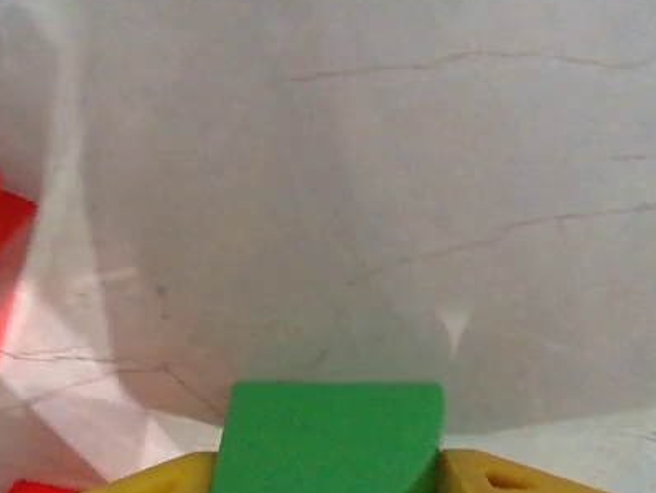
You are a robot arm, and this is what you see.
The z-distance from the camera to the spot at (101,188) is 8.4 cm.
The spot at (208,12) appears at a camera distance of 7.4 cm.
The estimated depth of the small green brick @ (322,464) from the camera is 8.3 cm.
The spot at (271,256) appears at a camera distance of 8.8 cm.
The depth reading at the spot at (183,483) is 7.9 cm.
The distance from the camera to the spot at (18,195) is 8.5 cm.
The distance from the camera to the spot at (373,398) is 9.4 cm.
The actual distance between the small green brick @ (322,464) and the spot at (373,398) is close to 1.4 cm.
